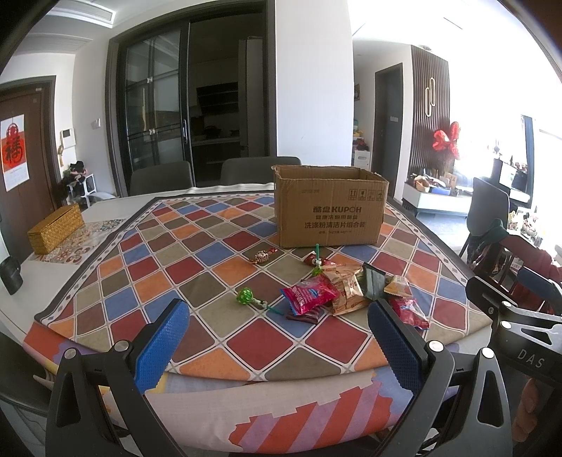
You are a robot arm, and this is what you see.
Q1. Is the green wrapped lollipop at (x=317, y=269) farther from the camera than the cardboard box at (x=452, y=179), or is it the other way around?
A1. The cardboard box

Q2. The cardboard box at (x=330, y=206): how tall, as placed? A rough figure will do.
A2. 6 inches

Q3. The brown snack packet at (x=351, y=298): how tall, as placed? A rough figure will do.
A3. 2 inches

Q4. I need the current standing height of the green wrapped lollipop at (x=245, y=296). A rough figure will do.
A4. 1 inch

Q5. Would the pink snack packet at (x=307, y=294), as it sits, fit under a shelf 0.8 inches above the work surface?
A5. No

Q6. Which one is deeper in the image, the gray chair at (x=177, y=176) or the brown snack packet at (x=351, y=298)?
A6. The gray chair

